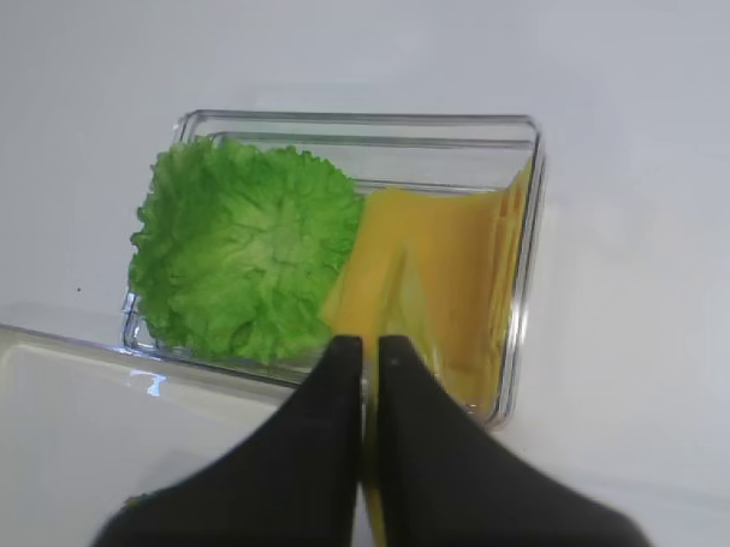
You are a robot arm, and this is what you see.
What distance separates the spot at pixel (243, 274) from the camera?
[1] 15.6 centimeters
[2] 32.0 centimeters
[2] 32.0 centimeters
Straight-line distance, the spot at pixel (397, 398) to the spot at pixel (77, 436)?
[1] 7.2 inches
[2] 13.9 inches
[2] 13.9 inches
